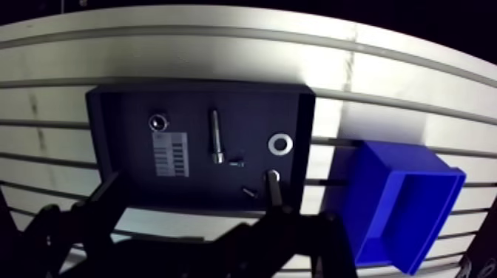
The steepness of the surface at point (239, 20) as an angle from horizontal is 0°.
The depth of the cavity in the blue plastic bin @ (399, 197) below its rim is 0.072 m.
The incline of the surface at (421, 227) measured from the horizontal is 82°.
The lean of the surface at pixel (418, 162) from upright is 5°.
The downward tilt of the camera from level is 66°.
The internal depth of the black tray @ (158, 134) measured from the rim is 0.023 m.
